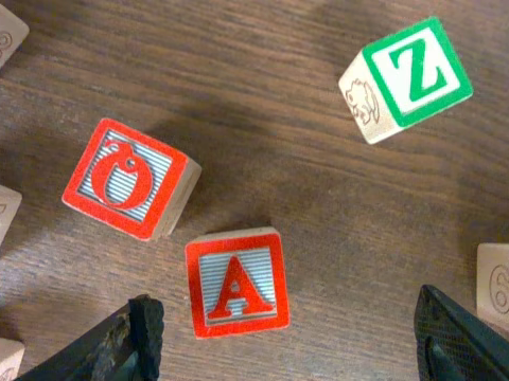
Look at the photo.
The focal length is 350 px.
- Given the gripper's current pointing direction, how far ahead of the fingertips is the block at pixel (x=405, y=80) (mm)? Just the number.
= 51
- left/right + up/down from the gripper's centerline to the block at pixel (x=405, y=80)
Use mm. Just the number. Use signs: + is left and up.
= (-45, 55)
